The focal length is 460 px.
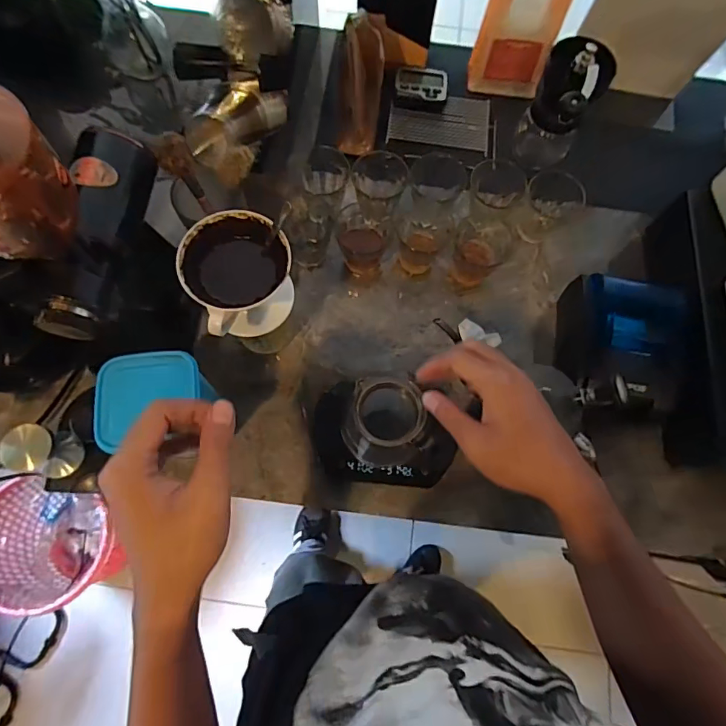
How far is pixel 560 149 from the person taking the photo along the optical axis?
71.1 cm

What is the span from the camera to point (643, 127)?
90.4 cm

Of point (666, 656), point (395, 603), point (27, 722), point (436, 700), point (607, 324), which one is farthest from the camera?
point (27, 722)

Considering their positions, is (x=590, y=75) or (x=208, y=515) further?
(x=590, y=75)

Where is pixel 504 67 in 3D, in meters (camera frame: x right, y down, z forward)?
(0.221, -0.460, 0.717)

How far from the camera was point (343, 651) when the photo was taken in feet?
1.113

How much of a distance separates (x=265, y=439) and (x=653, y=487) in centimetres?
51.6

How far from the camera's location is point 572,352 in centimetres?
59.7

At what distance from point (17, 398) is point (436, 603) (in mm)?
580

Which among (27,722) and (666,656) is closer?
(666,656)

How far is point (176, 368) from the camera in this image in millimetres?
466

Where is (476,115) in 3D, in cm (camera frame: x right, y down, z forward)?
(17.3, -37.7, 70.2)

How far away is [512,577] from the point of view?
133.5cm

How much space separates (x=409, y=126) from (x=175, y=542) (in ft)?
2.128

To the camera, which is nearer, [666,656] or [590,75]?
[666,656]

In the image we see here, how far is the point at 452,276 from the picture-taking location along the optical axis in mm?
675

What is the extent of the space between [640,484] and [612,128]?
745 millimetres

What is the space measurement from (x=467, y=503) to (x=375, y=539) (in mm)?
961

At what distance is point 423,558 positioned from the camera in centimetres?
137.8

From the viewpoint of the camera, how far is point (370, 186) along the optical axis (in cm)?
69.8

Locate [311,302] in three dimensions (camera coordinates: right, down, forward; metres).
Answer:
(-0.073, -0.087, 0.662)

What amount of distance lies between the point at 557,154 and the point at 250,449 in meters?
0.639

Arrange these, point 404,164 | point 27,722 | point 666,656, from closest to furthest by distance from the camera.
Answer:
point 666,656
point 404,164
point 27,722
